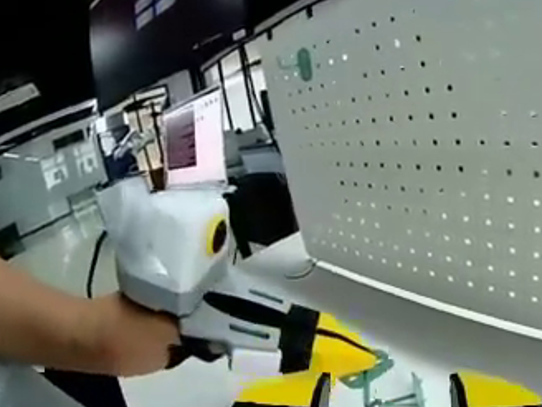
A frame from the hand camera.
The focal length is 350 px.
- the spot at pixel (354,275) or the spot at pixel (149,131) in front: The spot at pixel (354,275)
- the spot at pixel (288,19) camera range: 456.9 centimeters
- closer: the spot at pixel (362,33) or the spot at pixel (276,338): The spot at pixel (276,338)
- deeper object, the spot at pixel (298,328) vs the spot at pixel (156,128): The spot at pixel (156,128)
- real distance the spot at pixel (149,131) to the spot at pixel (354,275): 455.0 centimeters
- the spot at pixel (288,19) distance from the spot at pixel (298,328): 512.4 centimeters
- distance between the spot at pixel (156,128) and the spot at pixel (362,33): 456.9 centimeters
